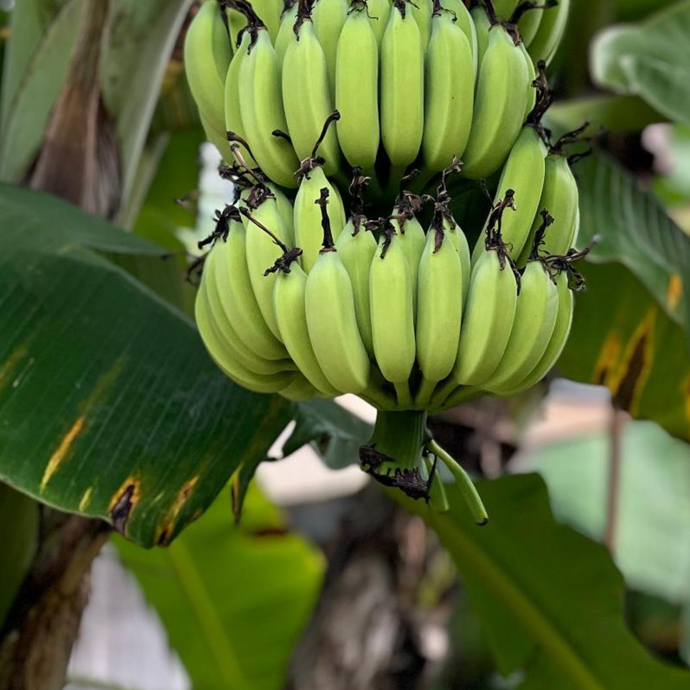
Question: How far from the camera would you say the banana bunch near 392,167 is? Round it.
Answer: Looks like 1.3 m.

